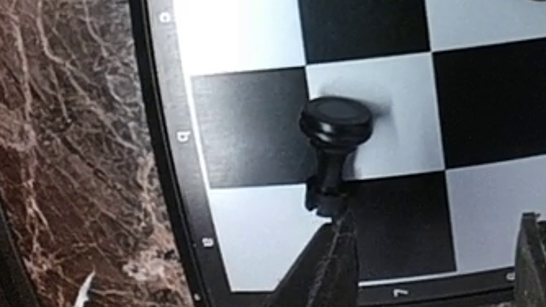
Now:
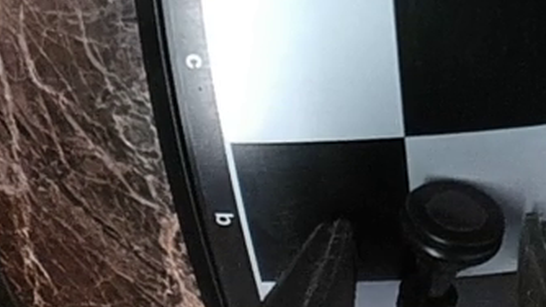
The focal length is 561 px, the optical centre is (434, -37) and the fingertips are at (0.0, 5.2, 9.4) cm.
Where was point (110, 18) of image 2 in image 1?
[107, 2]
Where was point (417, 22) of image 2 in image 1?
out of view
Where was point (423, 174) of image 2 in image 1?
[318, 92]
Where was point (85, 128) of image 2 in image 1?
[85, 87]
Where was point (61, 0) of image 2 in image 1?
out of view
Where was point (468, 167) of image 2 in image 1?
[352, 89]
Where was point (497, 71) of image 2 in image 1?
[366, 16]
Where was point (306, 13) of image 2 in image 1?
out of view
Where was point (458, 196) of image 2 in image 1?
[341, 103]
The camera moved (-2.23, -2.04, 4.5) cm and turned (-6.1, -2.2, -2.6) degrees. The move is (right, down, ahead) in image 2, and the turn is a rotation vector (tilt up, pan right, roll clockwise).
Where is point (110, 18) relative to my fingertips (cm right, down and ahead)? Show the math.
Match in image 1: (107, 2)
Lens distortion: noticeable, but triangulation still works here
Corrected for the turn = (107, 2) rotated by (6.1, 2.2, 2.6) degrees = (135, -72)
Shift in y = -72 - 18 = -90 px
Pixels from centre = -72 - (-37) = -35 px
Depth = (focal length * move down - pixels from centre * move ahead) / shift = (561 * (-2.04) - (-35) * 4.5) / (-90) = (-1144.44 - (-157.5)) / (-90) = -986.94 / (-90) = 11.0 cm
Right of the camera ~ -7.2 cm
Down from the camera ~ 1.2 cm
From the fingertips = (right, down, depth) - fingertips = (-7.2, 1.2, 11.0) - (0.0, 5.2, 9.4) = (-7.2, -4.0, 1.6) cm
Between the fingers? no
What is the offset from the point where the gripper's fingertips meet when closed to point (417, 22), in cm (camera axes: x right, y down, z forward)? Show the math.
Match in image 1: out of view, so can't triangulate
Depth ~ 9.1 cm
Right of the camera = (x - centre x) * depth / focal length = (417 - 434) * 9.1 / 561 = -0.3 cm
Down from the camera = (y - centre y) * depth / focal length = (22 - (-37)) * 9.1 / 561 = 1.0 cm
From the fingertips = (right, down, depth) - fingertips = (-0.3, 1.0, 9.1) - (0.0, 5.2, 9.4) = (-0.3, -4.2, -0.3) cm
Between the fingers? no
